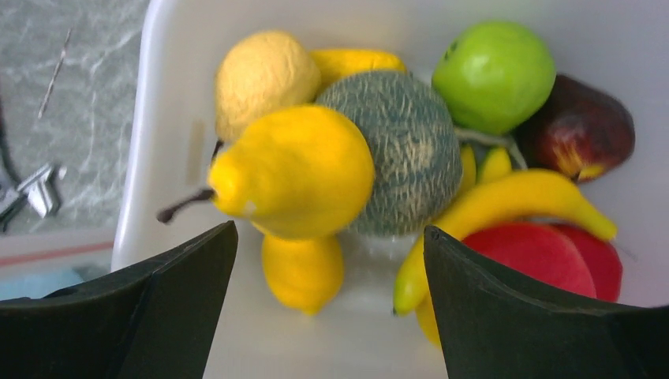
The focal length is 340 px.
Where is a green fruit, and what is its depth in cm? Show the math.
Pixel: (493, 76)
Opposite edges: (462, 32), (526, 118)
Apparent span = √((526 − 462)² + (118 − 32)²) = 107 px
Physical span ≈ 7.4 cm
Distance from the camera = focal length × physical span ÷ apparent span = 340 × 7.4 ÷ 107 = 23.5 cm
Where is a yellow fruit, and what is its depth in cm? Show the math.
Pixel: (303, 264)
Opposite edges: (264, 274), (343, 275)
Apparent span = √((343 − 264)² + (275 − 274)²) = 79 px
Physical span ≈ 6.2 cm
Distance from the camera = focal length × physical span ÷ apparent span = 340 × 6.2 ÷ 79 = 26.7 cm
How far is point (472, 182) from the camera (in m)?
0.27
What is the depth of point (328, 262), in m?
0.27
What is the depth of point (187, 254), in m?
0.10
